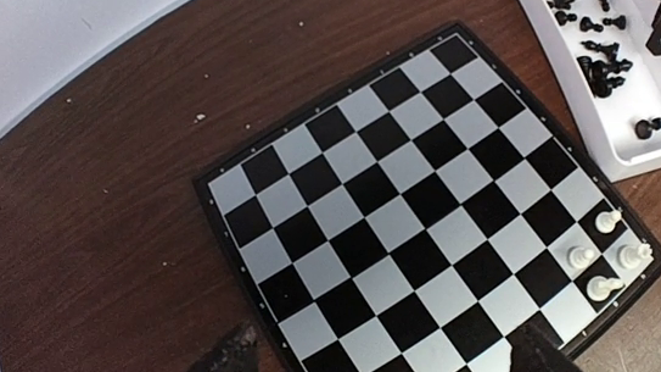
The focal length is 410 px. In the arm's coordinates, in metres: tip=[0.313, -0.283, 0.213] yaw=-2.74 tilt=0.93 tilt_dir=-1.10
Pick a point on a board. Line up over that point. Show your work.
Board: pixel (398, 226)
Where the gripper would land: (409, 344)
Gap right in the image ≈ -0.008 m
Gap up in the image ≈ 0.085 m
Image right, in the arm's axes = (cos(yaw), sin(yaw)) = (cos(-2.74), sin(-2.74)) = (-0.920, -0.391)
Image up, in the arm's axes = (-sin(yaw), cos(yaw)) = (0.391, -0.920)
Move = gap right × image right + gap up × image up = -0.008 × (-0.920, -0.391) + 0.085 × (0.391, -0.920) = (0.041, -0.075) m
Target = tip + move = (0.313, -0.283) + (0.041, -0.075) = (0.354, -0.358) m
Length of the move = √(0.041² + (-0.075)²) = 0.085 m
Lined up to begin with (within 0.02 m)? 0.085 ≥ 0.02, so no
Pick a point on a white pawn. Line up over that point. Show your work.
White pawn: pixel (601, 287)
Where the gripper would land: (409, 344)
Gap right in the image ≈ 0.134 m
Gap up in the image ≈ 0.028 m
Image right, in the arm's axes = (cos(yaw), sin(yaw)) = (cos(-2.74), sin(-2.74)) = (-0.920, -0.391)
Image up, in the arm's axes = (-sin(yaw), cos(yaw)) = (0.391, -0.920)
Move = gap right × image right + gap up × image up = 0.134 × (-0.920, -0.391) + 0.028 × (0.391, -0.920) = (-0.112, -0.078) m
Target = tip + move = (0.313, -0.283) + (-0.112, -0.078) = (0.201, -0.361) m
Length of the move = √((-0.112)² + (-0.078)²) = 0.136 m
Lined up to begin with (within 0.02 m)? 0.136 ≥ 0.02, so no
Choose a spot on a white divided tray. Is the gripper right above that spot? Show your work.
White divided tray: pixel (653, 92)
Where the gripper would land: (409, 344)
Gap right in the image ≈ 0.238 m
Gap up in the image ≈ 0.201 m
Image right, in the arm's axes = (cos(yaw), sin(yaw)) = (cos(-2.74), sin(-2.74)) = (-0.920, -0.391)
Image up, in the arm's axes = (-sin(yaw), cos(yaw)) = (0.391, -0.920)
Move = gap right × image right + gap up × image up = 0.238 × (-0.920, -0.391) + 0.201 × (0.391, -0.920) = (-0.140, -0.278) m
Target = tip + move = (0.313, -0.283) + (-0.140, -0.278) = (0.173, -0.561) m
Length of the move = √((-0.140)² + (-0.278)²) = 0.311 m
Lined up (within 0.02 m)? 0.311 ≥ 0.02, so no
